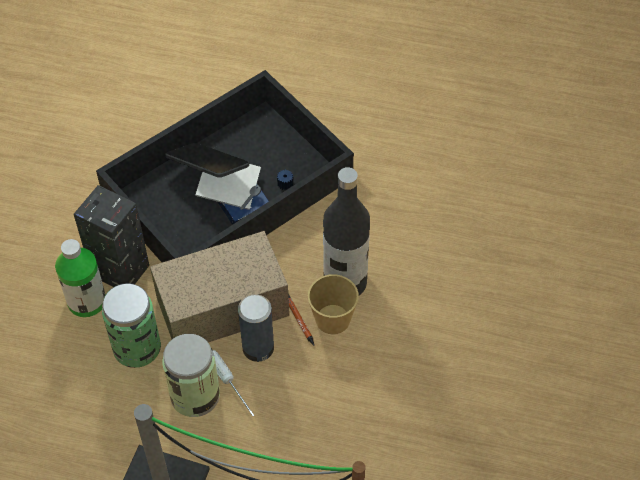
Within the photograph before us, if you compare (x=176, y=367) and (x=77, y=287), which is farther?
(x=77, y=287)

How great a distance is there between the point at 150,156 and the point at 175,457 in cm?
58.9

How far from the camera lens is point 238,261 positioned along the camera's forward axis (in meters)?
2.022

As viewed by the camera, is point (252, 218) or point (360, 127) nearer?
point (252, 218)

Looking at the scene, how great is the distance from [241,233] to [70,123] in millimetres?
453

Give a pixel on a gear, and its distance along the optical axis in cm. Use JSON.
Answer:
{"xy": [285, 179], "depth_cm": 221.2}

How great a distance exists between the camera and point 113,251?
200.1cm

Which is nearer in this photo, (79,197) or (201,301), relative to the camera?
(201,301)

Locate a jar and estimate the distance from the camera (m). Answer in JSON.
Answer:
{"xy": [131, 325], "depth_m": 1.912}

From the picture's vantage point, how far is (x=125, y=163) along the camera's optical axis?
2188 mm

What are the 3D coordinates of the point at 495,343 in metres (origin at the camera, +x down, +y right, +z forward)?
(0.174, 0.295, 2.045)

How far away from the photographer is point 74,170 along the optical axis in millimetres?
2259

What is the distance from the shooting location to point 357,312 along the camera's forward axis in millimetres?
2081

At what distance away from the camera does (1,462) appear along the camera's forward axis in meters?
1.926

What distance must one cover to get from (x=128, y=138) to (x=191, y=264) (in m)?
0.395

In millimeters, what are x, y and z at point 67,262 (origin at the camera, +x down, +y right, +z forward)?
(36, -409, 1972)

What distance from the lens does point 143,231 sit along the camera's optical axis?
6.975 ft

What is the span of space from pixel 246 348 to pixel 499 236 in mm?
507

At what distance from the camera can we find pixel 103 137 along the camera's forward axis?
2.303 meters
